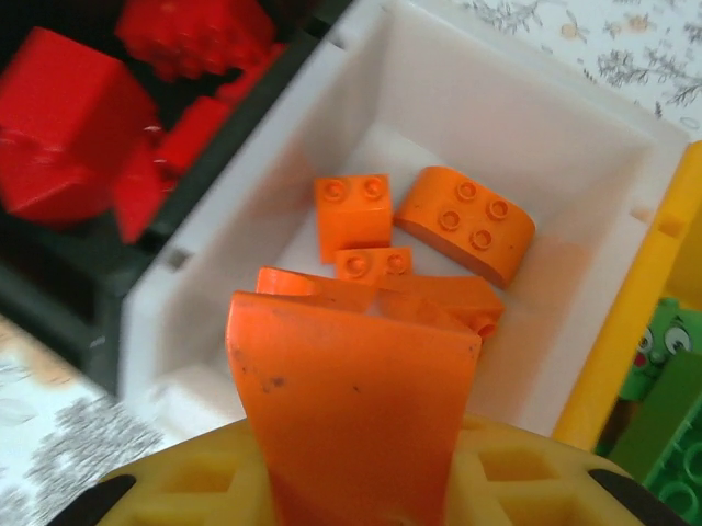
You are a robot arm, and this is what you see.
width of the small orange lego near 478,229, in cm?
3.4 cm.
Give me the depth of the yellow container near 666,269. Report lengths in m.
0.128 m.
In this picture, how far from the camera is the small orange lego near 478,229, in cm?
18.5 cm.
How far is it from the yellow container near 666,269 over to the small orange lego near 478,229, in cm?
7.2 cm.
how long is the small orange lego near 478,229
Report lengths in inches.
2.3 in.
